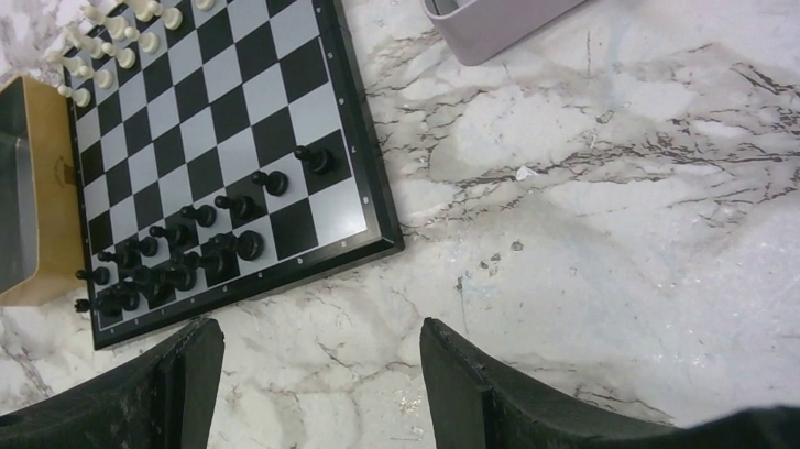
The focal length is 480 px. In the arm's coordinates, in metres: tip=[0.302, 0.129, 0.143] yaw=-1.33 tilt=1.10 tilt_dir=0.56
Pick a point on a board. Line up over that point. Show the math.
Board: pixel (244, 90)
Going straight down, the gripper lands at: (450, 329)
Gap right in the picture ≈ -0.126 m
Gap up in the picture ≈ 0.161 m
Picture right, in the arm's axes = (cos(yaw), sin(yaw)) = (cos(-1.33), sin(-1.33)) = (0.238, -0.971)
Picture up, in the arm's axes = (-sin(yaw), cos(yaw)) = (0.971, 0.238)
Move = gap right × picture right + gap up × picture up = -0.126 × (0.238, -0.971) + 0.161 × (0.971, 0.238) = (0.126, 0.161) m
Target = tip + move = (0.302, 0.129) + (0.126, 0.161) = (0.428, 0.290) m
Distance to move = √(0.126² + 0.161²) = 0.204 m
Already lined up (within 0.02 m)? 0.204 ≥ 0.02, so no
